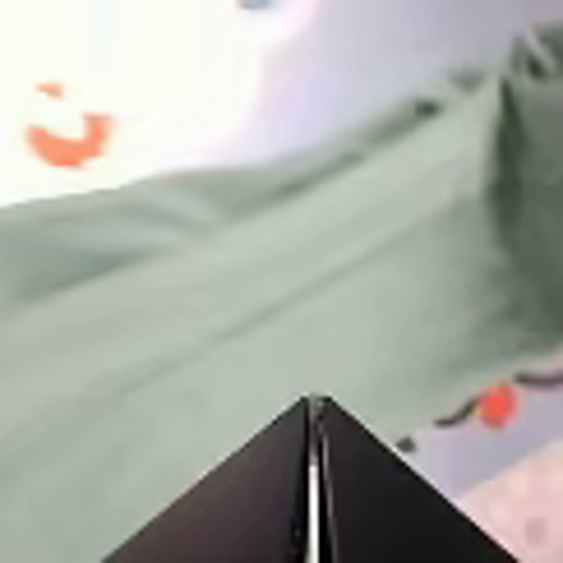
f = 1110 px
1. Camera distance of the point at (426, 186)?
51.6 cm
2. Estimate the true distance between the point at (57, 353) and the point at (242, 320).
8.2 cm
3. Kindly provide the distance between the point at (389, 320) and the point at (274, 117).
10.9 cm
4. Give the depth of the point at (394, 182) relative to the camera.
50.7 cm
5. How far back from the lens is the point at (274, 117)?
48.3 cm
